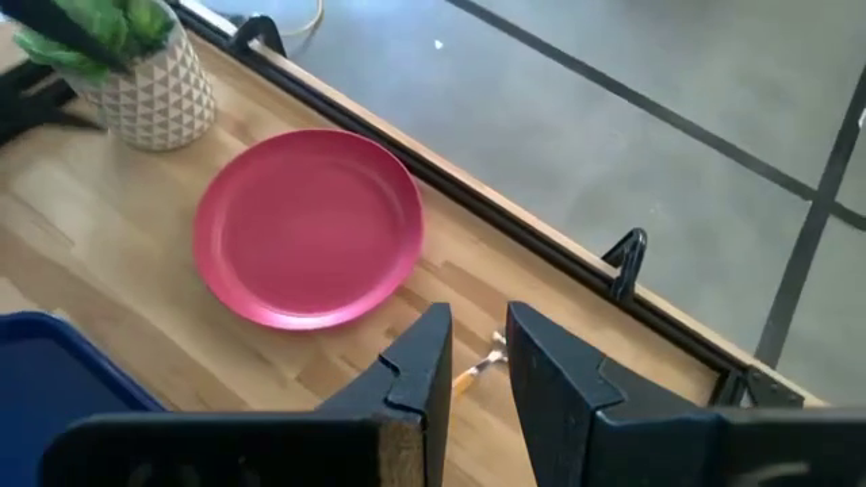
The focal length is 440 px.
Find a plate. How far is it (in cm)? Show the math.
Pixel: (307, 238)
Opposite edges: (195, 229), (422, 229)
Span in pixels = 422 - 195 = 227 px
Real span: about 24.9 cm
Depth = focal length * real span / span in pixels = 440 * 24.9 / 227 = 48.3 cm
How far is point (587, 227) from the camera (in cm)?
153.6
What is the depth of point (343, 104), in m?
0.587
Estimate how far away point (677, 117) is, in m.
1.794
